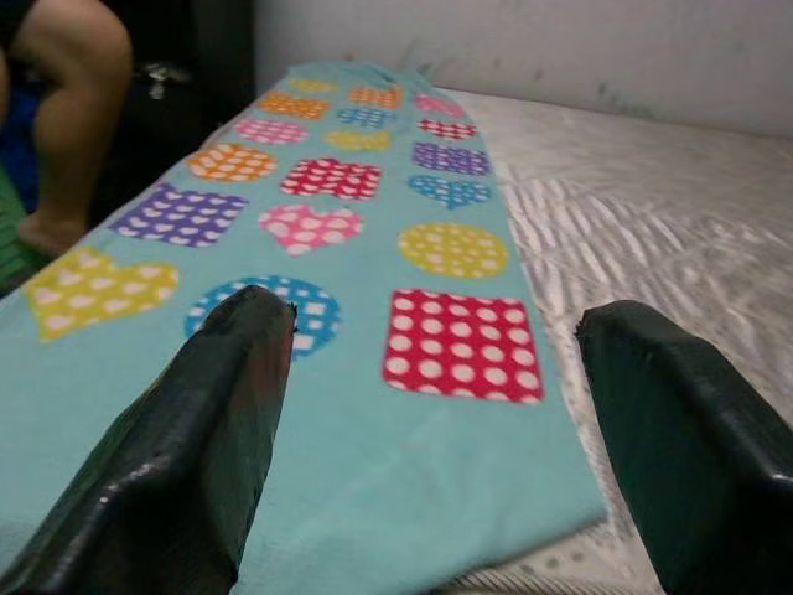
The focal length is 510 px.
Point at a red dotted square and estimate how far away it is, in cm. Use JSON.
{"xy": [455, 346], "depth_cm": 45.7}
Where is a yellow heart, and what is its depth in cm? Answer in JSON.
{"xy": [81, 291], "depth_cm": 45.6}
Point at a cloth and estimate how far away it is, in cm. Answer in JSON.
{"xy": [345, 197], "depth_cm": 69.6}
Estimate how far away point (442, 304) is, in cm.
51.0
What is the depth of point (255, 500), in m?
0.083
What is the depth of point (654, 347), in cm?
7.5
